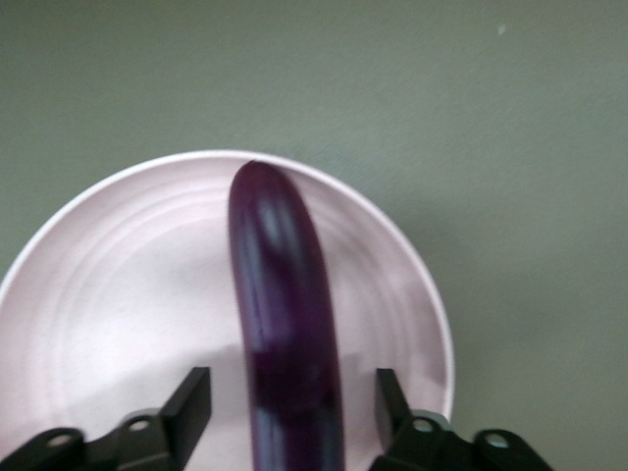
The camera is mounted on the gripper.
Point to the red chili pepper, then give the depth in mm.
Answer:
I don't see a red chili pepper.
